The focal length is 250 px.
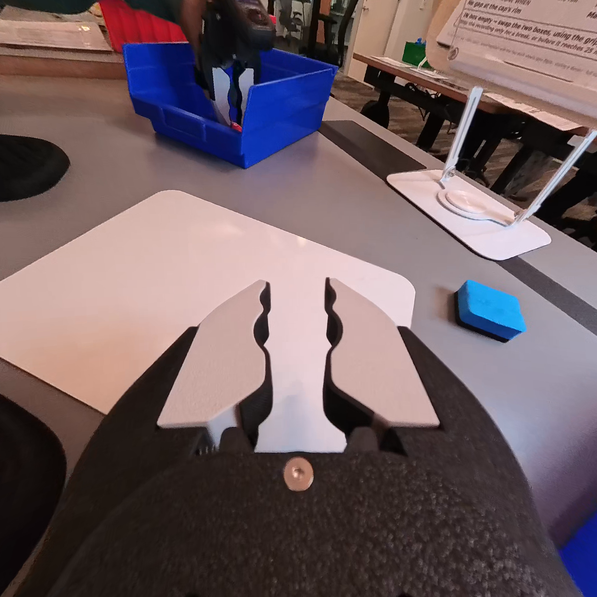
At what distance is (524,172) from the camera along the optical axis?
5.548 feet

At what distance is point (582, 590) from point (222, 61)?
0.60 m

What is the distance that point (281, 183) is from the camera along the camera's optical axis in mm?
372

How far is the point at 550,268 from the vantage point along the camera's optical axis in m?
0.33

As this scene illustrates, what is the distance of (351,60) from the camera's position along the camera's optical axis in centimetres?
462.7

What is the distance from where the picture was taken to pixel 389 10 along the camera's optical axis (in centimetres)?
382.2

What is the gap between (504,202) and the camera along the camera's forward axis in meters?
0.44

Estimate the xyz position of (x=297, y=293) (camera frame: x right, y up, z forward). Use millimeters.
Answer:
(-1, 5, 238)

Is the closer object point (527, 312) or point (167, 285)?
point (167, 285)

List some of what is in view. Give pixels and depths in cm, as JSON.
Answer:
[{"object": "grey table", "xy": [323, 181], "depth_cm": 39.5}, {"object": "blue bin", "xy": [284, 116], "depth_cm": 39.4}, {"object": "printed sheet", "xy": [529, 53], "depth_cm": 26.1}]

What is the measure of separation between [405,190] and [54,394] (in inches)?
18.57

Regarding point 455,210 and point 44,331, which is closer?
point 44,331

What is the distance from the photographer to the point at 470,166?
168.7 centimetres

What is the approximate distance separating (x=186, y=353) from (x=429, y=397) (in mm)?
74

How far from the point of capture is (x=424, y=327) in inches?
9.27

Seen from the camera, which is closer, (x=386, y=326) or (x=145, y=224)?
(x=386, y=326)

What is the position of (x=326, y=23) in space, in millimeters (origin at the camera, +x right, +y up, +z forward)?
(306, 3021, 2754)

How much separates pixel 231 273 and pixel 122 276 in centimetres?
9.3
